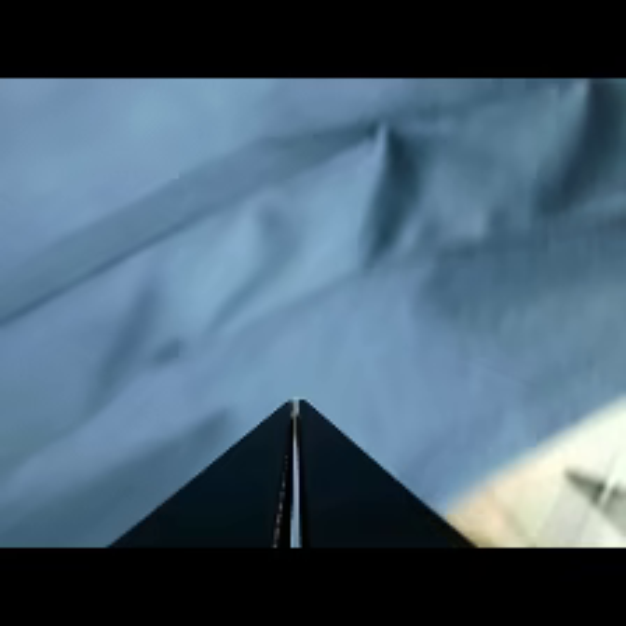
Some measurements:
For the log: distance between pixel (x=415, y=347) and pixel (x=482, y=428)? (Unit: centimeters)
6.8 centimeters

How far from pixel (x=482, y=510) is pixel (x=473, y=510)? (Unit: centimeters)
0.8 centimeters

So how far away from us is pixel (x=417, y=350) in this picture? (Unit: centimeters)
28.1 centimeters

In this picture, how far from the camera is pixel (x=482, y=510)? (Unit: centimeters)
32.5 centimeters

